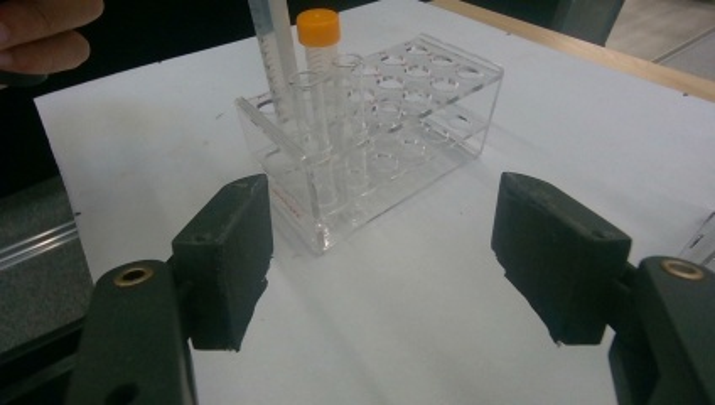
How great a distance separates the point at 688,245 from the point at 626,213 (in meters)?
0.036

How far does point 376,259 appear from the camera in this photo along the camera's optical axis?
8.80 inches

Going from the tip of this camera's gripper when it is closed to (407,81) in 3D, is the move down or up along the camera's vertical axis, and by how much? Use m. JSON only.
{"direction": "up", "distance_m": 0.084}

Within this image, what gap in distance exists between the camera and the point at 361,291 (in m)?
0.208

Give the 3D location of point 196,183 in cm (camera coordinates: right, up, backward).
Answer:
(-12.1, 1.4, -27.7)

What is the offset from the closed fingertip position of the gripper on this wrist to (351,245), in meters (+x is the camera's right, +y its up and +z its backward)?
(-0.012, -0.021, -0.119)

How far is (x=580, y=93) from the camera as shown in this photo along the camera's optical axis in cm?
35.5

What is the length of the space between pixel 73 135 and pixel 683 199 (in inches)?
19.24

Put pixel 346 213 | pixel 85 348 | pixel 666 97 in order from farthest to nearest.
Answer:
pixel 666 97 → pixel 346 213 → pixel 85 348

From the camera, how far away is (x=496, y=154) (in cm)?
29.2

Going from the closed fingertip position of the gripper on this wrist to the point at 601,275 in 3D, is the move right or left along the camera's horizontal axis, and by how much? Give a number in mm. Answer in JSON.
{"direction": "right", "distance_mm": 38}

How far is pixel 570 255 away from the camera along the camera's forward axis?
72mm

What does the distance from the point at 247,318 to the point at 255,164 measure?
22.4 cm

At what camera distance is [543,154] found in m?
0.291

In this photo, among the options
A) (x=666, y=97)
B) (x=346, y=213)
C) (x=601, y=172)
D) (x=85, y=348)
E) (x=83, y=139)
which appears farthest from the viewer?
(x=666, y=97)

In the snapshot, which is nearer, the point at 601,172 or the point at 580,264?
the point at 580,264

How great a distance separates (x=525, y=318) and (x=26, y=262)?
1.365 m

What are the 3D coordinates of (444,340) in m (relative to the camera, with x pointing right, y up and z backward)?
(0.045, -0.071, -0.187)

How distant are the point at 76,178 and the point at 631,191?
0.416m

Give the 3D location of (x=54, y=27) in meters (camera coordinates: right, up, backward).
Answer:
(-0.133, 0.077, -0.160)

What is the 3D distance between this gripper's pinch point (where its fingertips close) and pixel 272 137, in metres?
0.107

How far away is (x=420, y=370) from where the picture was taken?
0.580 feet

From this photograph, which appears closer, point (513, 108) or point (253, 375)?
point (253, 375)

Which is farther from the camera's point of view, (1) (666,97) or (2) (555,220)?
(1) (666,97)

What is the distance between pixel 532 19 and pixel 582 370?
1477 mm

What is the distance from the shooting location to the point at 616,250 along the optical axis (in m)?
0.068

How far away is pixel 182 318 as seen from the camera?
6.1 centimetres
